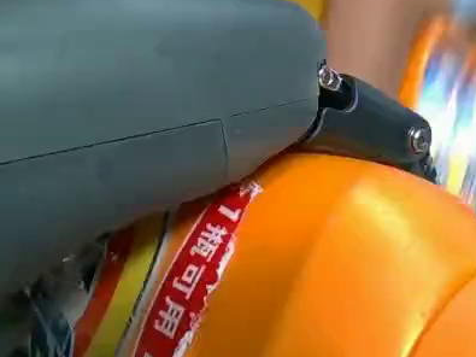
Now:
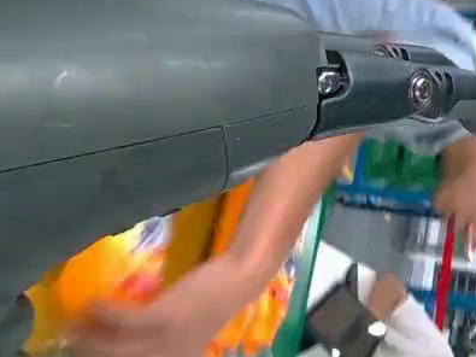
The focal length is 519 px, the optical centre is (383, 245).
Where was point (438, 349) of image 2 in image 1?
out of view
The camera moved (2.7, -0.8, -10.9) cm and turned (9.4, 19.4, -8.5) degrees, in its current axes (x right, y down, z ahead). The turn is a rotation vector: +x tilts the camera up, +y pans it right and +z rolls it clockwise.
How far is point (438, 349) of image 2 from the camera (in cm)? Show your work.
In image 1: out of view, so can't triangulate
Estimated depth: about 139.7 cm
